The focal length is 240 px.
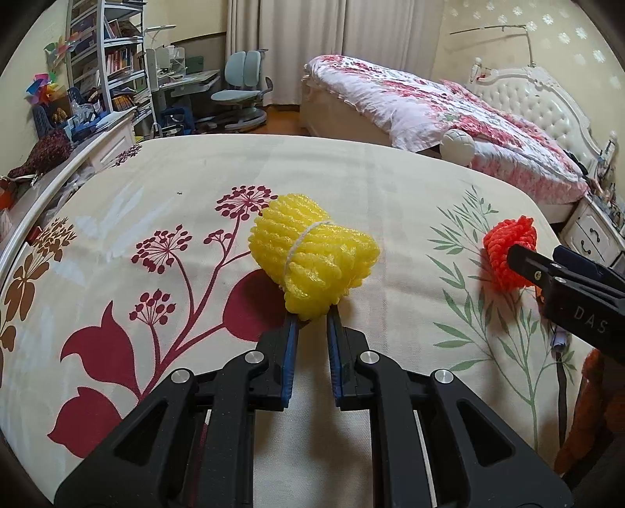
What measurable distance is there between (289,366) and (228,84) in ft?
8.746

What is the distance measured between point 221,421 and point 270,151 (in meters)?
0.298

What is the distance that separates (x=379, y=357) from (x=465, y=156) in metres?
0.591

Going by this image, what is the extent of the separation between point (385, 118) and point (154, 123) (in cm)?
163.0

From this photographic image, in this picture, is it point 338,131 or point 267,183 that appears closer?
point 267,183

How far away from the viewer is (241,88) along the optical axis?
188.2 cm

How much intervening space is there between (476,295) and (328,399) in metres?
0.134

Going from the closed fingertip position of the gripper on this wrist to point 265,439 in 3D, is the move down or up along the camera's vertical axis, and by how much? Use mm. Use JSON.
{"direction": "down", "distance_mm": 57}

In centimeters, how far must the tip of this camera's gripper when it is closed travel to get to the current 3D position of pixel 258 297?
3.8

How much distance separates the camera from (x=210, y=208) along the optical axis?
0.202 m

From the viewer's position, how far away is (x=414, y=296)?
0.501 ft

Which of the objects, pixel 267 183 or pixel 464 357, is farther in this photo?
pixel 267 183

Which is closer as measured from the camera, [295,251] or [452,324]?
[295,251]

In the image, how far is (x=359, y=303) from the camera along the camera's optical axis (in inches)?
5.82

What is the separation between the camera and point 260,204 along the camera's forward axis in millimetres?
209

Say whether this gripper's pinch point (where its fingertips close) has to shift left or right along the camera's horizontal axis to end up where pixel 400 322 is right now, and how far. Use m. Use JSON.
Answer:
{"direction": "right", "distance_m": 0.054}

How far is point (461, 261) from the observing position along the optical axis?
6.95 inches

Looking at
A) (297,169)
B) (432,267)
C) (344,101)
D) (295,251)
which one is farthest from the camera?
(344,101)

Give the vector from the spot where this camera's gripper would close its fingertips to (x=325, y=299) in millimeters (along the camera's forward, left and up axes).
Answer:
(-29, -6, 15)

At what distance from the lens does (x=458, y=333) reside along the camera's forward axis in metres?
0.134

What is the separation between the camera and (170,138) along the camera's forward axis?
13.11 inches

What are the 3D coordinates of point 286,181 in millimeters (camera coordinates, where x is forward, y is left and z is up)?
(237, 27, 73)

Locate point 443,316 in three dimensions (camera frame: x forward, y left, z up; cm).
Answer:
(14.2, -8.8, -4.3)

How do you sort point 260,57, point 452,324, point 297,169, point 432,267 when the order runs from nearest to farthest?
1. point 452,324
2. point 432,267
3. point 297,169
4. point 260,57

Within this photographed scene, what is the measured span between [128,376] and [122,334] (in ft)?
0.100

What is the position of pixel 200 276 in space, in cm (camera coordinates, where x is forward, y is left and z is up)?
(15.3, 7.8, -1.6)

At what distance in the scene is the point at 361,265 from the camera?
10.7 centimetres
